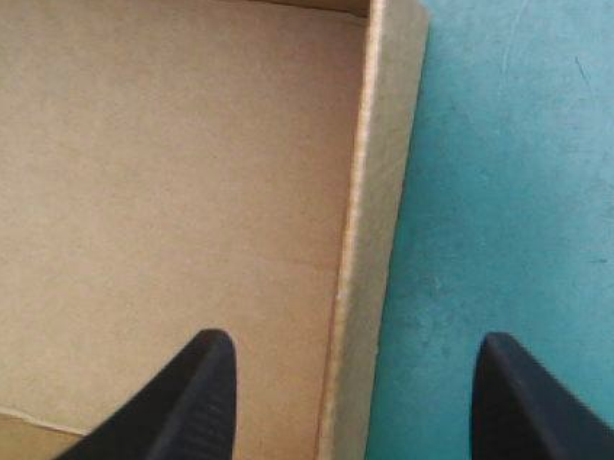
1. If I'm looking through this camera, how far away is the spot at pixel [111, 16] (centimeters)? Format: JSON
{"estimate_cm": 26.4}
2. I'd like the distance from the camera to the spot at pixel [63, 437]. I need it in centimeters. Format: JSON
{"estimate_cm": 29.3}
3. depth of the spot at pixel [73, 417]
I need it in centimeters. Format: JSON
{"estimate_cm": 29.5}
4. Range to the spot at pixel [198, 366] (centimeters)? Format: JSON
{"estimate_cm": 10.4}
5. Tell me the distance between the spot at pixel [167, 407] and the spot at pixel [604, 295]. I need it in centimeters. Format: JSON
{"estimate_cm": 19.2}
6. Is the spot at pixel [167, 407] nearer to the camera than the spot at pixel [604, 295], or the other way round? Format: JSON
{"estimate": "spot at pixel [167, 407]"}
7. Check whether the distance from the camera to the spot at pixel [500, 431] exceeds 20 cm. Format: JSON
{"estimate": false}
